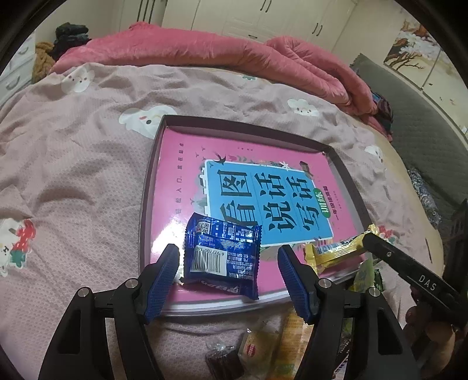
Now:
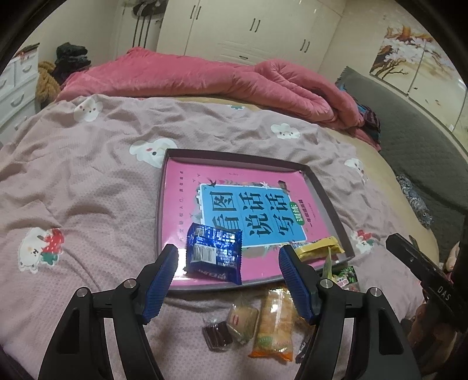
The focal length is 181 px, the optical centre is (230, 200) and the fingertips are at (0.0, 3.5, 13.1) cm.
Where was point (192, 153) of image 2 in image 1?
[196, 121]
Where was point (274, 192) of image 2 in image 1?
[296, 175]
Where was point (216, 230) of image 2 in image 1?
[227, 225]
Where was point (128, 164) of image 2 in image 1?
[113, 134]
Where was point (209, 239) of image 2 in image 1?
[217, 238]
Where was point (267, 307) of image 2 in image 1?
[289, 328]
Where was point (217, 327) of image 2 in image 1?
[226, 359]
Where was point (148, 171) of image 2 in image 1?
[137, 142]
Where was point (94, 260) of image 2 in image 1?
[65, 263]
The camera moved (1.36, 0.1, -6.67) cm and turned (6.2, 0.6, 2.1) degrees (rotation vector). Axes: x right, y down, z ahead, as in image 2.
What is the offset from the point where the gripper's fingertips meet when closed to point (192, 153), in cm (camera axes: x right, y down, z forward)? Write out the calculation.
Match in image 1: (196, 121)
Lens distortion: small
With the camera's turn undone = (196, 121) rotated by (-6.2, -0.6, -2.1) degrees = (193, 144)
Shift in y = 144 - 153 = -9 px, too small to triangulate
Depth ~ 30.4 cm
Right of the camera ~ -6.6 cm
Down from the camera ~ -8.2 cm
From the fingertips = (right, down, depth) - fingertips = (-6.6, -8.2, 30.4) - (0.0, 3.5, 13.1) = (-6.6, -11.7, 17.3) cm
Between the fingers? no
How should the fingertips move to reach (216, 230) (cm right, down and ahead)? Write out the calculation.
Match in image 1: (227, 225)
Lens distortion: small
With the camera's turn undone = (227, 225) rotated by (-6.2, -0.6, -2.1) degrees = (226, 245)
Shift in y = 245 - 230 = 15 px
Pixels from centre = 245 - 200 = 45 px
Depth = (focal length * move down - pixels from centre * move ahead) / shift = (181 * 0.1 - 45 * (-6.67)) / 15 = (18.1 - (-300.15)) / 15 = 318.25 / 15 = 21.2 cm
Right of the camera = (x - centre x) * depth / focal length = (216 - 230) * 21.2 / 181 = -1.6 cm
Down from the camera = (y - centre y) * depth / focal length = (230 - 200) * 21.2 / 181 = 3.5 cm
From the fingertips = (right, down, depth) - fingertips = (-1.6, 3.5, 21.2) - (0.0, 3.5, 13.1) = (-1.6, 0.0, 8.1) cm
Between the fingers? no
